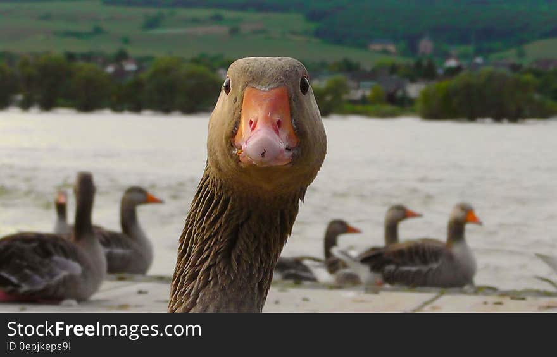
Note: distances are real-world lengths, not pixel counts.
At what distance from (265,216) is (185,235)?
414mm

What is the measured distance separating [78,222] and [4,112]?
5604 centimetres

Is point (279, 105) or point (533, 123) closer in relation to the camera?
point (279, 105)

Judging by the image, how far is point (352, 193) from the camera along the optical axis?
92.3 ft

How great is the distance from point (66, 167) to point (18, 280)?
2753 cm

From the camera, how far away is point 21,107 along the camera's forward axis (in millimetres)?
54312

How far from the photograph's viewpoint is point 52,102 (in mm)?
53156

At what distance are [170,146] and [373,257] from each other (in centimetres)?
3919

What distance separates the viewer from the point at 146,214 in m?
21.9

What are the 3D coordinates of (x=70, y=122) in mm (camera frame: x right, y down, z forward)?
(-17507, -4743, 68938)

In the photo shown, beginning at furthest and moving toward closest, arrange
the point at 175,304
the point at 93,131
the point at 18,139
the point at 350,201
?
the point at 93,131 → the point at 18,139 → the point at 350,201 → the point at 175,304

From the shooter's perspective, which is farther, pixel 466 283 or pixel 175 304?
pixel 466 283

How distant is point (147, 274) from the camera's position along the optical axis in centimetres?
1109

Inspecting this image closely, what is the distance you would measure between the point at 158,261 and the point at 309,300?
6.75 m

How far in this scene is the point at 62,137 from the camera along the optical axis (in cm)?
5347

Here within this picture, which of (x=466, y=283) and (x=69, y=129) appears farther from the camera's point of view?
(x=69, y=129)

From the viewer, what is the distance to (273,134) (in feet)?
7.54

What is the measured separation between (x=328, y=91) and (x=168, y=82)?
1053 cm

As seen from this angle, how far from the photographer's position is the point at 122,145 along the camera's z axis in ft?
156

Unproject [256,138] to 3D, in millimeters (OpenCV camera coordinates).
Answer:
(-60, -112, 2254)

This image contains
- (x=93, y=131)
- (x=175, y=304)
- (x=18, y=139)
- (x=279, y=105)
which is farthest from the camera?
(x=93, y=131)

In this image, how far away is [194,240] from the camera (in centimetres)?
301

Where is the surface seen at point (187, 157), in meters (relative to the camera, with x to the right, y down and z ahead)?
(-4.47, -1.03, 40.28)
